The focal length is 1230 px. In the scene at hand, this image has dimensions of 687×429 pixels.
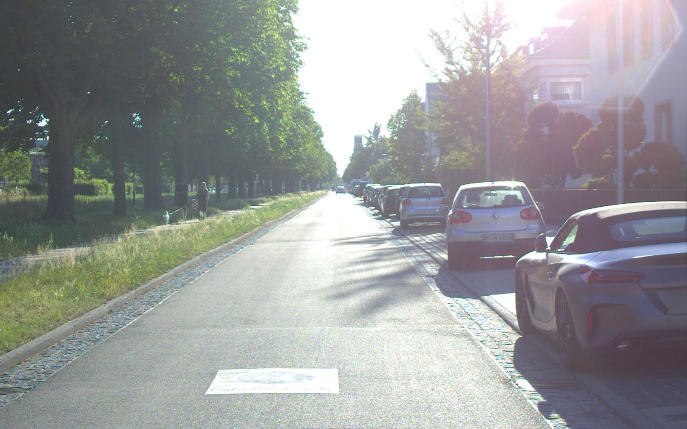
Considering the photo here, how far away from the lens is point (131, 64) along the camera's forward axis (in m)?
40.9

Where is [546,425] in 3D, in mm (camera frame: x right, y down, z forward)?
(1347, 1404, 8045)

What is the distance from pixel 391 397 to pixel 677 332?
222cm

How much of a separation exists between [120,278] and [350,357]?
8.07 m

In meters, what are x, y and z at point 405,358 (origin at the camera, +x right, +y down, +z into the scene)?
(0.58, 1.32, 10.97)

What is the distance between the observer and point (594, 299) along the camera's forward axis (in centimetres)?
950

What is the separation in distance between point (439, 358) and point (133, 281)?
790cm

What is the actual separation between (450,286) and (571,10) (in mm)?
28642

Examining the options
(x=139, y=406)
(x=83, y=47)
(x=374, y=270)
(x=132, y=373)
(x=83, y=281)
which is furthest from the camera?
(x=83, y=47)

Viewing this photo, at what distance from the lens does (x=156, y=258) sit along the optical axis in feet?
69.9

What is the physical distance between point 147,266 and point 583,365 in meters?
11.1

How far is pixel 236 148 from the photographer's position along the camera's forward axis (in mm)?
78813

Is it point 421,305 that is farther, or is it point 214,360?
point 421,305

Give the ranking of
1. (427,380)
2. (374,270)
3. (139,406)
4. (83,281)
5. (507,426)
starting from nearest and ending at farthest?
(507,426), (139,406), (427,380), (83,281), (374,270)

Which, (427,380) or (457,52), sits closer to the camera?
(427,380)

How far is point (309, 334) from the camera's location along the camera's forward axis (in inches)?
497

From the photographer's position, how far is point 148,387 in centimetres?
948

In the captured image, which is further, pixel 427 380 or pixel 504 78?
pixel 504 78

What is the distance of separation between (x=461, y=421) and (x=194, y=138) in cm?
6148

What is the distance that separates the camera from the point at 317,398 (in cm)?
890

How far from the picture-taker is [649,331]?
925cm

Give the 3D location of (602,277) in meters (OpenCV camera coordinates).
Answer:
(2.04, 0.52, 9.57)

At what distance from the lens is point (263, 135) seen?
78.0 meters
